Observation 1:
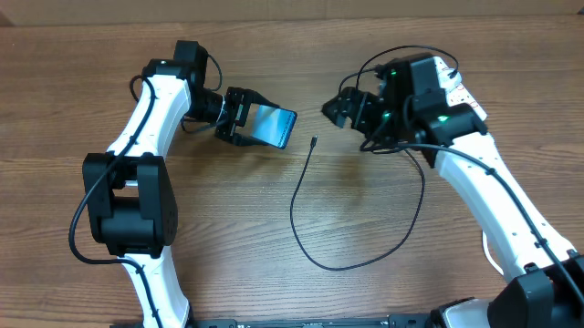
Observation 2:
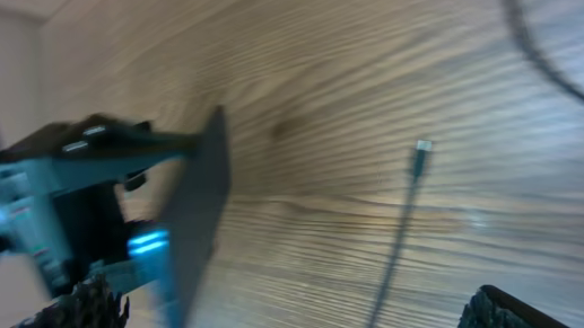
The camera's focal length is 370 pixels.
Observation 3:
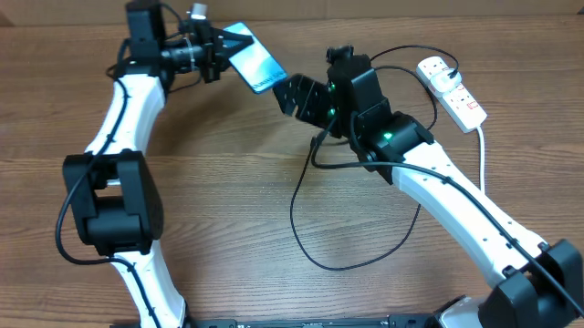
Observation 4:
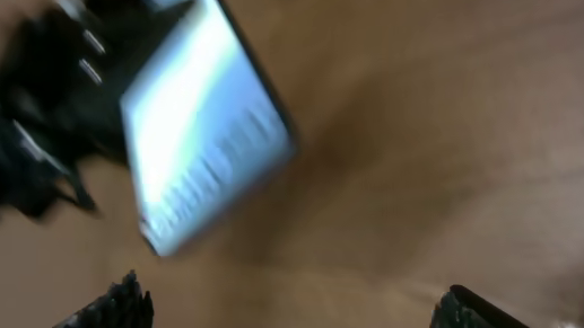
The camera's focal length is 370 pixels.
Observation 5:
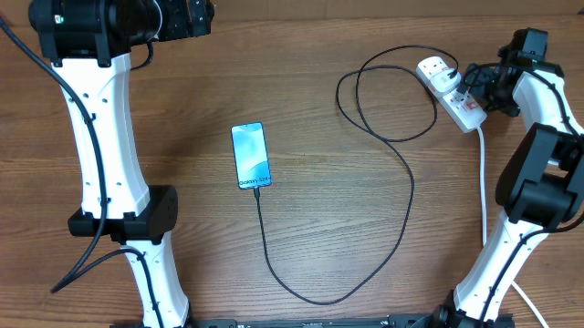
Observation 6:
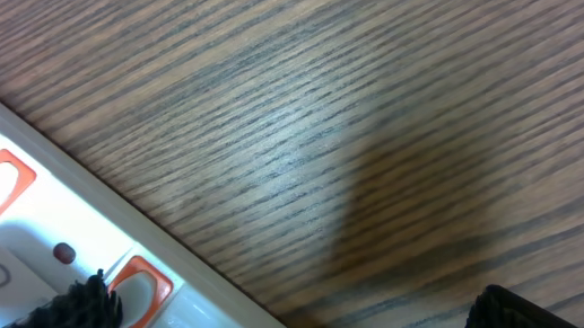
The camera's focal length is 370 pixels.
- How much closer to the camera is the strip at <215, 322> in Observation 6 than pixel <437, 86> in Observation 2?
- 15.6 centimeters
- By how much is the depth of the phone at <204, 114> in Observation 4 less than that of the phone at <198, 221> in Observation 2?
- 6.4 centimeters
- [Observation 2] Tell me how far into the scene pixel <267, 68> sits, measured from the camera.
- approx. 36.8 centimeters
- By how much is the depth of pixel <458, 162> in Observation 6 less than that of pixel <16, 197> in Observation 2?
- 8.1 centimeters
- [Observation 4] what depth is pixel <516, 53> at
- approx. 28.8 centimeters
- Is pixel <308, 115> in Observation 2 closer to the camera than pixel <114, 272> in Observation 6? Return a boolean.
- false
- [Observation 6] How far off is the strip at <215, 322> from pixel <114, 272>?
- approx. 3.3 centimeters
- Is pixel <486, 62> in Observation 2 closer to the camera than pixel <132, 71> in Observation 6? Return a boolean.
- false
